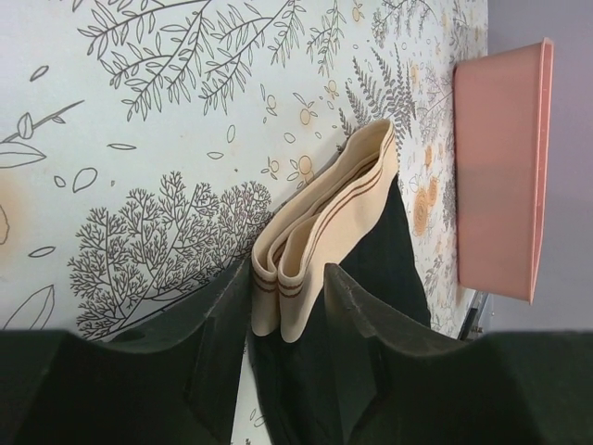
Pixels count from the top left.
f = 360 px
Operator: What is the depth value of point (190,378)?
Robot: ~64mm
Operator: What's the range from the camera to point (522,96)?
Robot: ~367mm
Operator: So how far is point (190,378) from point (509,313)?
Robot: ~867mm
Operator: Tell me how far into the scene point (509,313) sits, measured from the camera.
Robot: ~765mm
Operator: Give the depth of point (329,210) relative to the camera.
Robot: ~171mm
Operator: Please tell me the depth of point (523,411) as seen from the camera.
Robot: ~30mm
Operator: Tell me the distance from the viewpoint to point (425,166).
Robot: ~345mm
